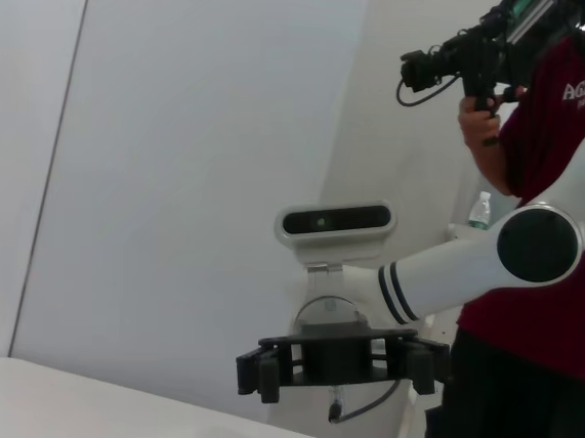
1. the point at 67,404 or the point at 167,376 nearer to camera
point at 67,404
2. What's the z-distance of the point at 443,431 from the camera (inches)? Number only.
41
3. If you measured from the camera, would the point at 459,156 or the point at 150,369 be closer?
point at 150,369
4. For the log: distance between the point at 150,369 and the point at 167,376 (inches)? Number only.
1
5. depth of the point at 2,361
[inches] Number only.
35
6. Guess how far the point at 79,25 is from the lens. [inches] Number only.
35
7. How far would I have to move to get from the point at 443,431 to the point at 2,361 in a straight line (inches)? Number only.
28
8. Compute the norm of the vector from the point at 79,25 to the point at 67,404. [inches] Number only.
20
